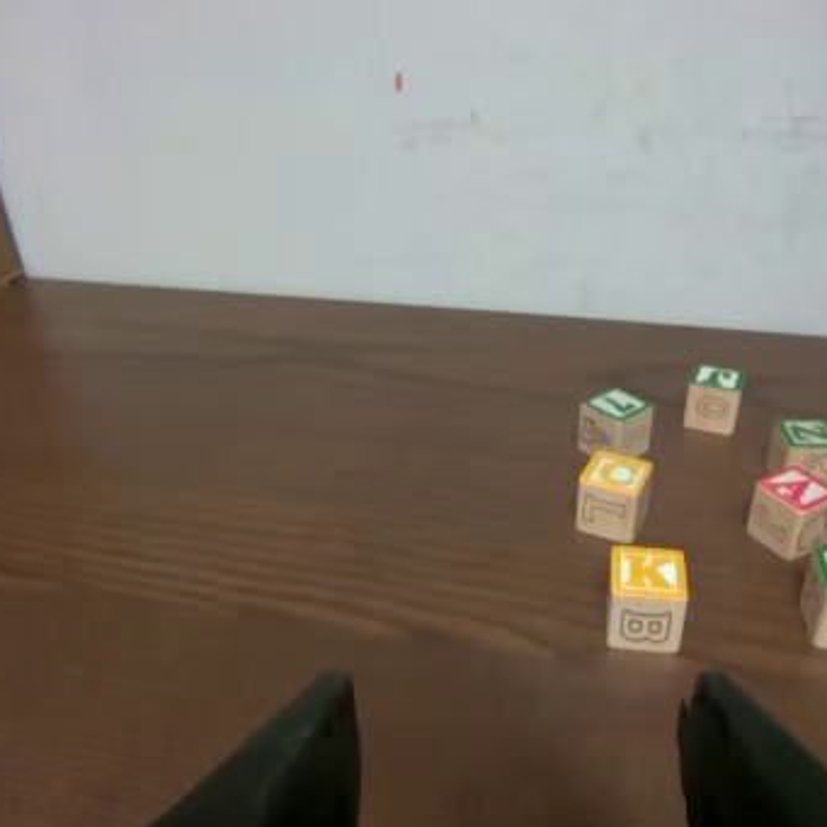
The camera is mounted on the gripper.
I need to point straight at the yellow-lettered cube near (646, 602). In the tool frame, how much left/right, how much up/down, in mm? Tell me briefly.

It's 52 mm to the right and 122 mm down.

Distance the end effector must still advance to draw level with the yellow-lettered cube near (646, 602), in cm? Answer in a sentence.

For the fingertips to be even with the yellow-lettered cube near (646, 602), the arm must advance 17.9 cm.

